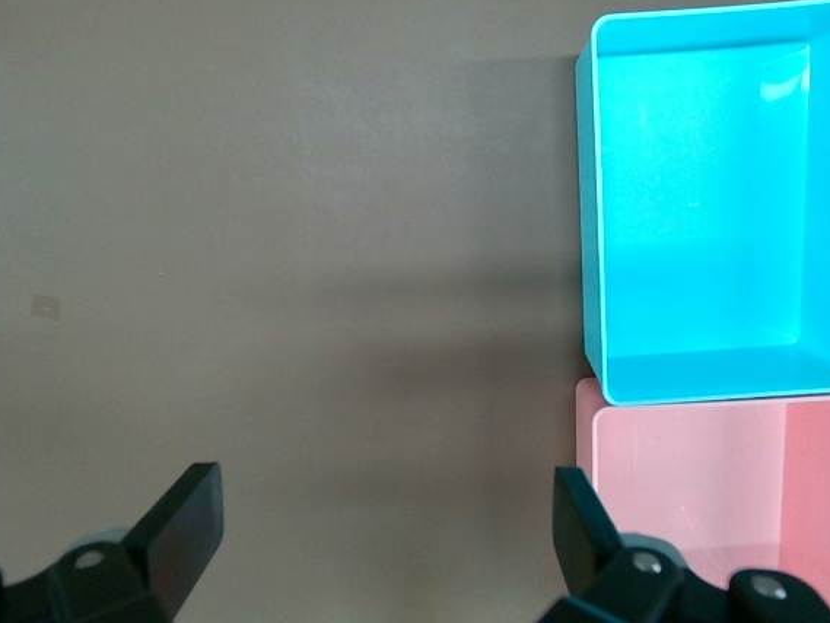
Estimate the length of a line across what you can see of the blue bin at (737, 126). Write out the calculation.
Real size ≈ 32.0 cm
Edge pixels: (734, 7), (746, 395)
Apparent size = sqrt((746 - 734)^2 + (395 - 7)^2) = 388 px
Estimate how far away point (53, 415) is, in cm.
60.2
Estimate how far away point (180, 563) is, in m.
0.124
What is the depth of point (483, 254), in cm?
56.7
